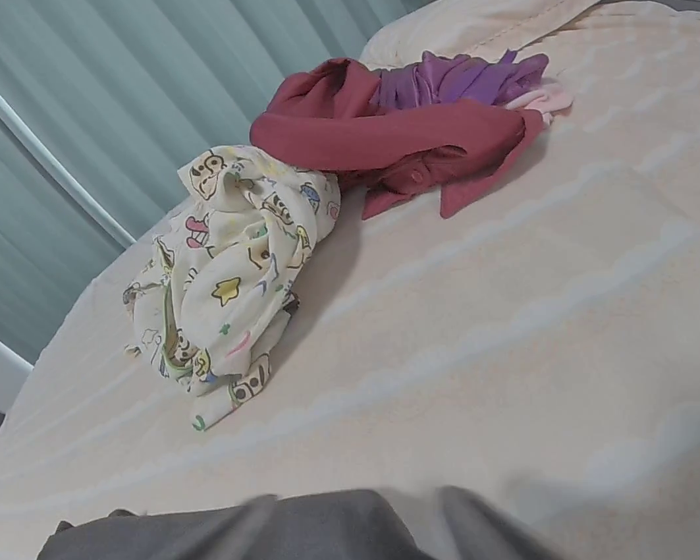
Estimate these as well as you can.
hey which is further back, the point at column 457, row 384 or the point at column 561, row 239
The point at column 561, row 239, by depth.
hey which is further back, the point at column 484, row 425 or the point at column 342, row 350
The point at column 342, row 350, by depth.
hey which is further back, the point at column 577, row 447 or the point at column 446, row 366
The point at column 446, row 366, by depth.
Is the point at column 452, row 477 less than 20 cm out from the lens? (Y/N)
Y
